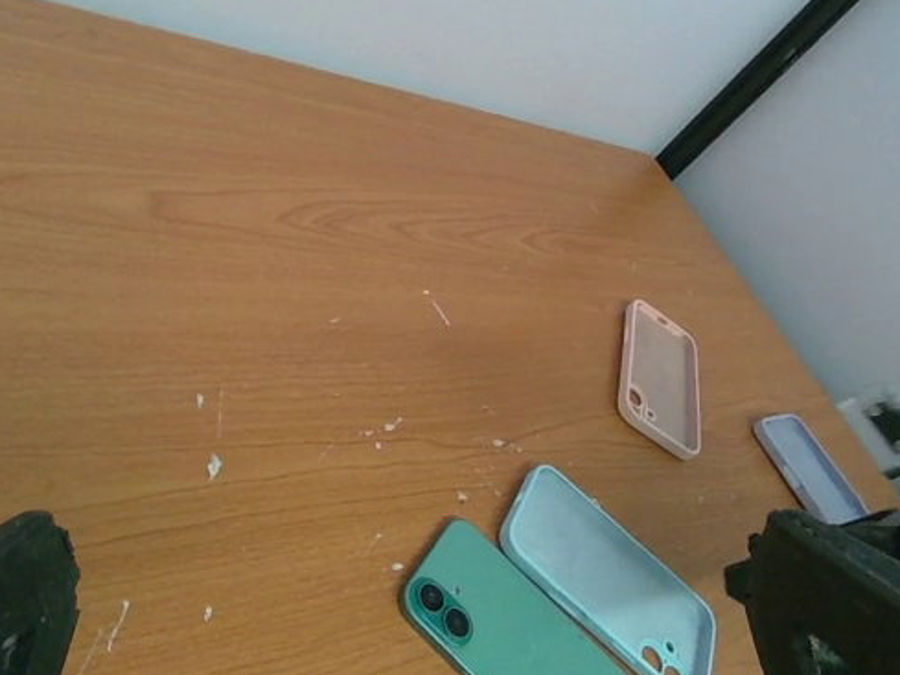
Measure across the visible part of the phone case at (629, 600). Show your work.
Physical size ≈ 15.7 cm
Endpoints: (517, 499), (711, 674)
Size in pixels = √((711 - 517)² + (674 - 499)²) = 261 px
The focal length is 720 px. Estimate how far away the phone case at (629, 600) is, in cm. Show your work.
Depth = focal length × physical size / size in pixels = 720 × 15.7 / 261 = 43.3 cm
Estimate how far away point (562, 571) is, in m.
0.427
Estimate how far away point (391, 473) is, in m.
0.413
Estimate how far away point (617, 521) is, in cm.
48.2
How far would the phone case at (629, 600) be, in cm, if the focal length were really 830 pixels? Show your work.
Depth = focal length × physical size / size in pixels = 830 × 15.7 / 261 = 49.9 cm
